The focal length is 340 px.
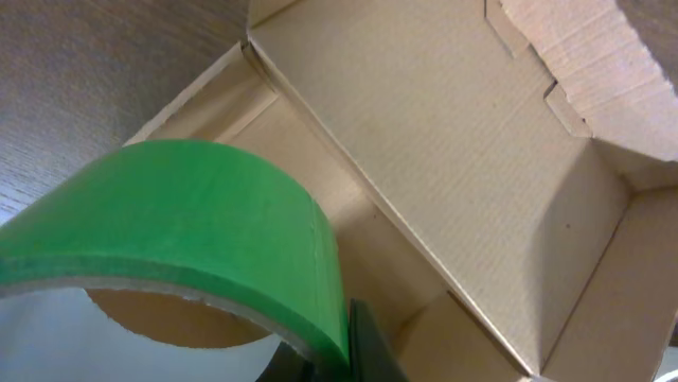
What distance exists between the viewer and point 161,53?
22.8cm

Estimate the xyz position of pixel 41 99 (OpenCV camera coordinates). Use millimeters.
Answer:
(-198, -61, 229)

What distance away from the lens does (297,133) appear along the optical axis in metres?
0.24

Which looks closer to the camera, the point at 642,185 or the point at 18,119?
the point at 642,185

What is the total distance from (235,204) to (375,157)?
7.9 centimetres

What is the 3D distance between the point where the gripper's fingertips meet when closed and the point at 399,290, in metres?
0.17

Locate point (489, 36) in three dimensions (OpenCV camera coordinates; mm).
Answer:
(78, -78, 173)

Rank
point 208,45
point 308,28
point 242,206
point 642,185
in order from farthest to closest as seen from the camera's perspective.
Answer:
point 208,45 → point 642,185 → point 308,28 → point 242,206

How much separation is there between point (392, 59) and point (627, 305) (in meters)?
0.15

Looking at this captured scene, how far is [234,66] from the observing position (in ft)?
0.49

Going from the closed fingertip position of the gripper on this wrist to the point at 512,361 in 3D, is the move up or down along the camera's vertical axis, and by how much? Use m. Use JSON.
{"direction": "down", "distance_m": 0.048}

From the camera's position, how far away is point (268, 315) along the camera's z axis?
0.06m

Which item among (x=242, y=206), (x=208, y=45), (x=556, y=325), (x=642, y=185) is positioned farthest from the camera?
(x=208, y=45)

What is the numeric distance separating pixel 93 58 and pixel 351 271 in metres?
0.23

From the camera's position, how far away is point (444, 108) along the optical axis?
157 millimetres

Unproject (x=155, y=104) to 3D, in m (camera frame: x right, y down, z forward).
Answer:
(-0.123, -0.058, 0.232)

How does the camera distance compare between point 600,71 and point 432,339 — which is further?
point 432,339

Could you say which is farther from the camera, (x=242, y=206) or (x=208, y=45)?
(x=208, y=45)

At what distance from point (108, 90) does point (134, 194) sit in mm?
207

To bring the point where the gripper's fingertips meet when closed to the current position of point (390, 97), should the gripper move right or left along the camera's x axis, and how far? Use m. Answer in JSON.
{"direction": "right", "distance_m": 0.024}

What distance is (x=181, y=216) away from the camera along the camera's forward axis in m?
0.07

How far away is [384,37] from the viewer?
151 millimetres

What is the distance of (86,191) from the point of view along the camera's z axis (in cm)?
7.1

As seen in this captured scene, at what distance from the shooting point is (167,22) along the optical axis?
0.742ft

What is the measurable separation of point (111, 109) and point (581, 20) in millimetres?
278

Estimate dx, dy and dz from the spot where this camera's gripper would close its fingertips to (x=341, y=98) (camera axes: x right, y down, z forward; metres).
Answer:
(0.003, -0.072, 0.046)
